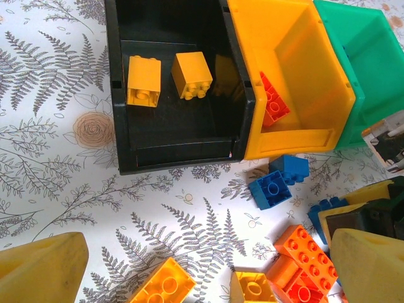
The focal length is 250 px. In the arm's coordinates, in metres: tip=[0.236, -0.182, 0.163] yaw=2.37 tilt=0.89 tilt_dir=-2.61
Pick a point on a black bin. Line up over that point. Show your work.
Black bin: pixel (121, 94)
Spot straight below the gripper: (157, 249)
Offset right in the image ≈ -0.044 m
Offset up in the image ≈ 0.105 m
Image right, in the arm's axes = (cos(yaw), sin(yaw)) = (cos(2.37), sin(2.37)) = (-0.717, 0.697)
Image up, in the arm's axes = (-sin(yaw), cos(yaw)) = (-0.697, -0.717)
Move = offset right · image right + offset up · image up = -0.044 · (-0.717, 0.697) + 0.105 · (-0.697, -0.717) = (-0.042, -0.106) m
Target = tip + move = (0.236, -0.182) + (-0.042, -0.106) = (0.194, -0.288) m
Length of the move = √((-0.042)² + (-0.106)²) = 0.114 m
Lined up already (within 0.02 m)? 0.114 ≥ 0.02, so no
